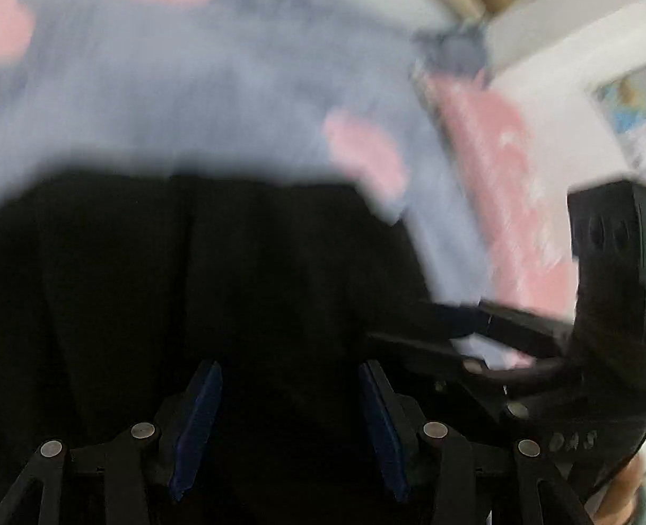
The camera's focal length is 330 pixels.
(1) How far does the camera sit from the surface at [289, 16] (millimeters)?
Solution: 424 millimeters
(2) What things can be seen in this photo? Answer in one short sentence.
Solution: There is a black cloth, a spotted bedcover, a pink pillow-like item and some black gripper parts.
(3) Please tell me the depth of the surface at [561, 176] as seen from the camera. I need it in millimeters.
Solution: 797 millimeters
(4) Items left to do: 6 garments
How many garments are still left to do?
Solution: 6 garments
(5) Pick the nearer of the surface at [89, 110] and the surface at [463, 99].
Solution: the surface at [89, 110]
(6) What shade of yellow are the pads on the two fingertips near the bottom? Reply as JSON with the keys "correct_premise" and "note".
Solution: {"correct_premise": false, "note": "The pads are dark blue, not yellow."}
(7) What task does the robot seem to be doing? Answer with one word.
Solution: Folding
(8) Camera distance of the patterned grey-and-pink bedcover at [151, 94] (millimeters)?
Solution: 238 millimeters
